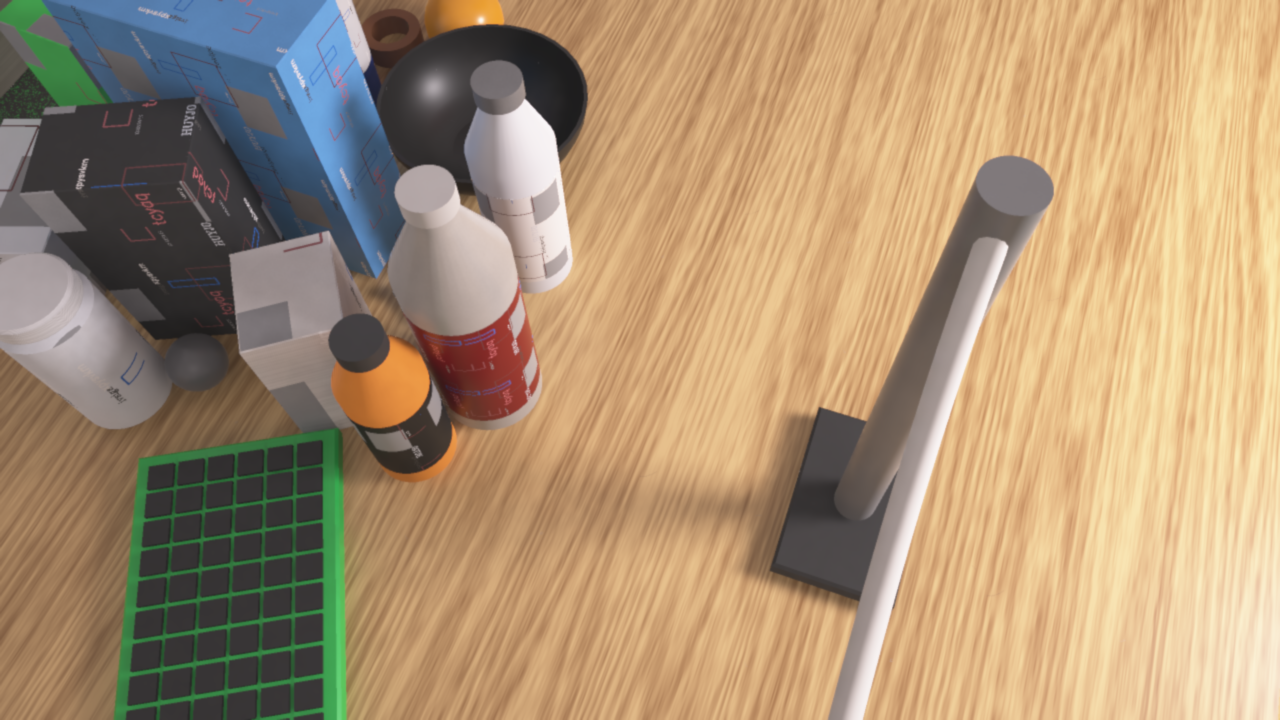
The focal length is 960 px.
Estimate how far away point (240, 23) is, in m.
0.54
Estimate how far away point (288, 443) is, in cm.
62.9
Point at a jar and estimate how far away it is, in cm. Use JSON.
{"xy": [78, 342], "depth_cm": 56.5}
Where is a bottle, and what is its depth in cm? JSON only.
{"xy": [390, 399], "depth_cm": 53.7}
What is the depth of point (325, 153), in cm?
59.2
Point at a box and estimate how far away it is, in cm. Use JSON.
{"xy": [150, 207], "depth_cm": 55.7}
